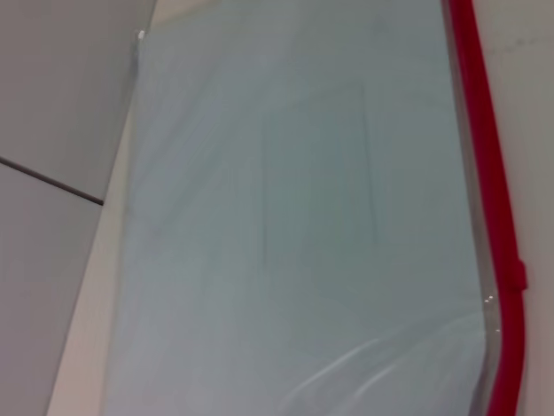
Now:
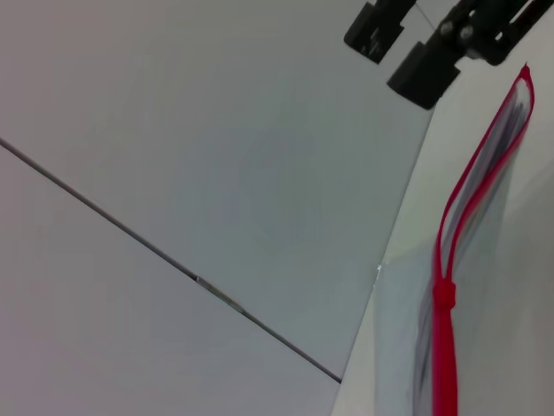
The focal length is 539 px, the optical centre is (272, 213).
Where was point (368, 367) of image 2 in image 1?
[134, 184]
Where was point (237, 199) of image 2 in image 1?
out of view
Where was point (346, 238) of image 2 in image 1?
[88, 29]
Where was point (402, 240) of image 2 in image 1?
[167, 30]
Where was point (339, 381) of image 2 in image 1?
[101, 204]
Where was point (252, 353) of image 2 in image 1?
out of view
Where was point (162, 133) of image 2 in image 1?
out of view
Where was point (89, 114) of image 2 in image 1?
out of view
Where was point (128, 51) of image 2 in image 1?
out of view
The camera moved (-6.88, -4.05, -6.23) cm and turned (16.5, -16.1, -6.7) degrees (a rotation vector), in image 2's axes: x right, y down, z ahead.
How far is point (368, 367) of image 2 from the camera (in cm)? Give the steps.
Same point in image 1: (134, 184)
Lens distortion: small
Corrected for the turn = (134, 184) rotated by (-16.5, 16.1, 6.7) degrees = (283, 334)
Disparity in x = 283 - 368 = -85 px
Pixels from centre = 283 - 272 = 11 px
Depth = (focal length * move right - pixels from centre * move ahead) / disparity = (539 * (-6.88) - 11 * (-6.23)) / (-85) = (-3708.32 - (-68.53)) / (-85) = -3639.79 / (-85) = 42.8 cm
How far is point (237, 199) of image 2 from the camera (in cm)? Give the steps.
Same point in image 1: out of view, so can't triangulate
Estimated depth: about 39.9 cm
